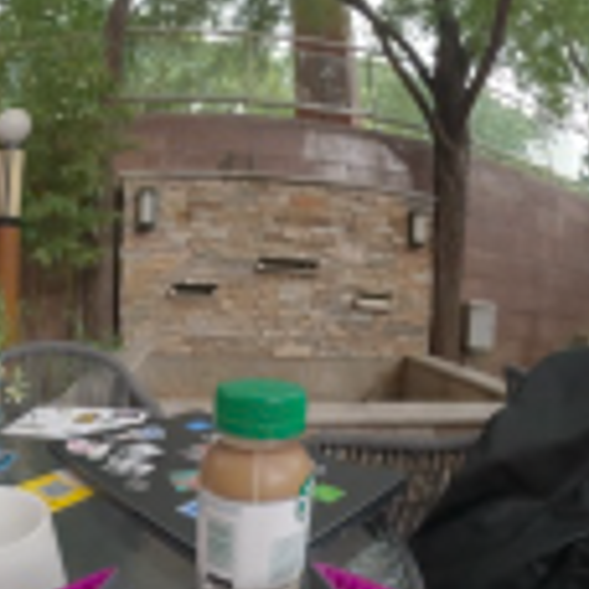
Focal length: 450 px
I'd like to know which is nearer the camera: pixel (23,462) or pixel (281,493). pixel (281,493)
I'd like to know which is nearer the camera: pixel (54,472) or pixel (271,524). pixel (271,524)
I'd like to know which is nearer the camera: pixel (54,493) or pixel (266,524). pixel (266,524)
